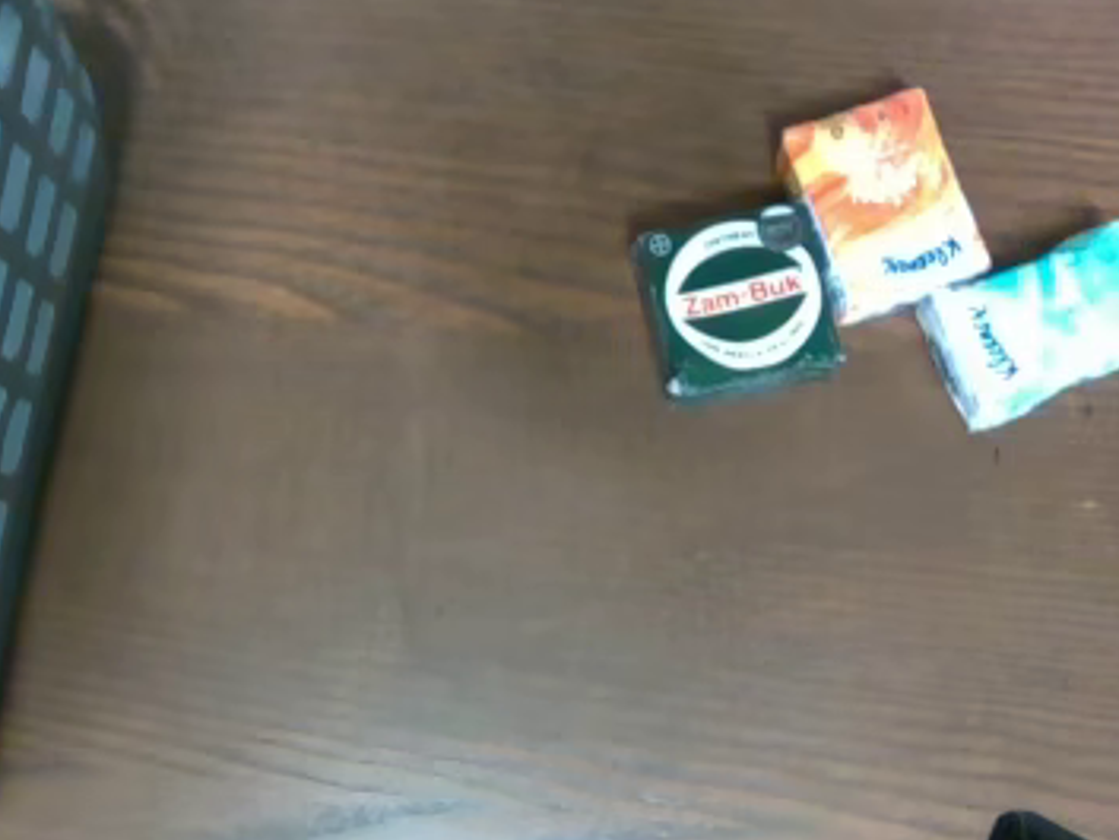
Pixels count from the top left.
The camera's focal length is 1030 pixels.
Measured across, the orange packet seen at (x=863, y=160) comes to 1.9 in.
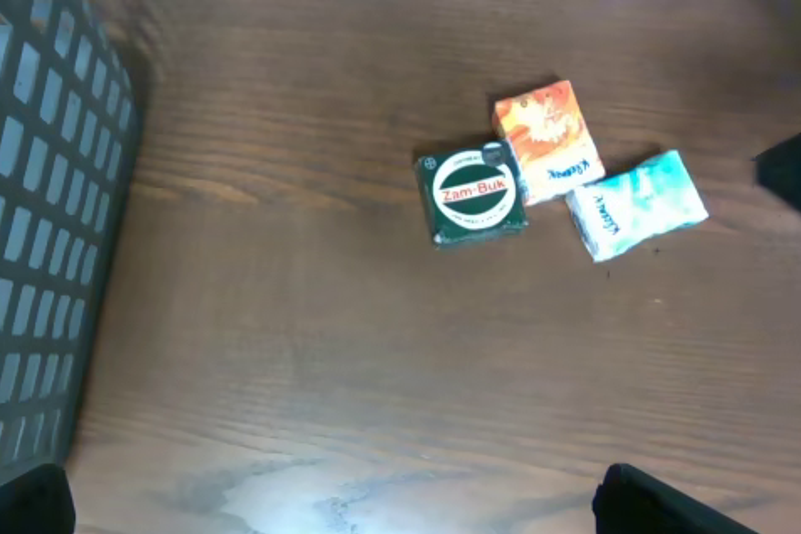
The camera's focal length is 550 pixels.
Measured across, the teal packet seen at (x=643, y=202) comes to 1.7 in.
